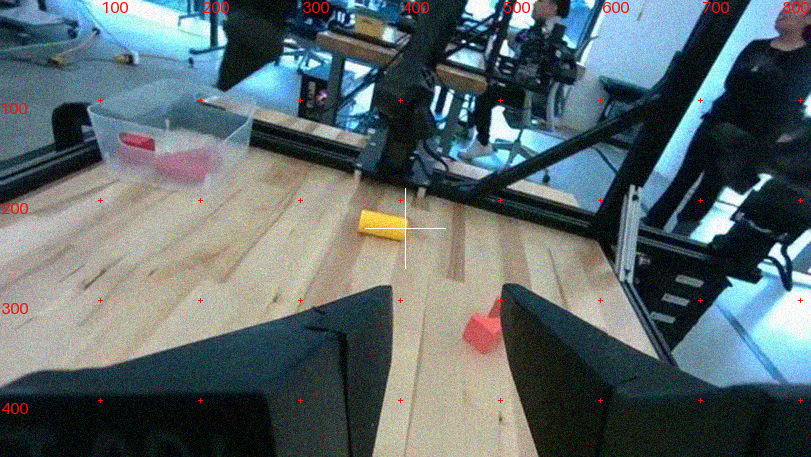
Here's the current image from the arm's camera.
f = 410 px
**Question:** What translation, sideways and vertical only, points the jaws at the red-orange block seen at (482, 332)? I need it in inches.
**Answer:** The horizontal and vertical correction to target the red-orange block seen at (482, 332) is 2.3 inches to the right and 6.8 inches down.

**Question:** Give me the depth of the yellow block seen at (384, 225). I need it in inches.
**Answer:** In camera coordinates, the yellow block seen at (384, 225) has a depth of 20.7 inches.

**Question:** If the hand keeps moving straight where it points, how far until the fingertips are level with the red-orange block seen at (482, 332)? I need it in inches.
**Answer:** Along where the gripper points, the separation between its tips and the red-orange block seen at (482, 332) is 9.7 inches.

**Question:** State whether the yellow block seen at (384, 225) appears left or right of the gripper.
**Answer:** Relative to the gripper, the yellow block seen at (384, 225) is on the left.

